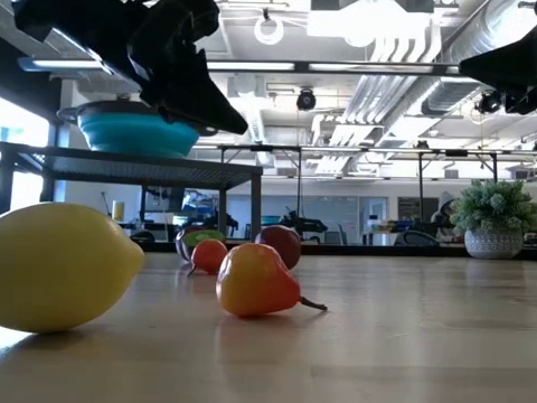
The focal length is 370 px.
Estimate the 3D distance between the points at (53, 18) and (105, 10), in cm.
4.9
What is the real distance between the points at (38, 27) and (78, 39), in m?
0.04
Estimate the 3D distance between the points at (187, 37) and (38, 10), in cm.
12.5
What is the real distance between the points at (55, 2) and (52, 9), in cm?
0.7
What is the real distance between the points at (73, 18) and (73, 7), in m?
0.009
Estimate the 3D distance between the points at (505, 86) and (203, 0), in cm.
32.7
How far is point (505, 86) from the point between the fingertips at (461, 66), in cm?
5.2
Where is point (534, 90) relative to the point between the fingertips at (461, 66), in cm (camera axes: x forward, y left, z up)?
1.6, -9.1, -2.1
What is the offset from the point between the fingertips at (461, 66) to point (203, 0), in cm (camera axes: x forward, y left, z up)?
-7.3, 26.8, 3.3
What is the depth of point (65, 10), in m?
0.31
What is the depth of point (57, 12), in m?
0.31
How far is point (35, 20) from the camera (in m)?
0.32
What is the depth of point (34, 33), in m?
0.33
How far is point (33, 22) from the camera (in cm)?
31.9
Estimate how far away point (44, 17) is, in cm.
32.0
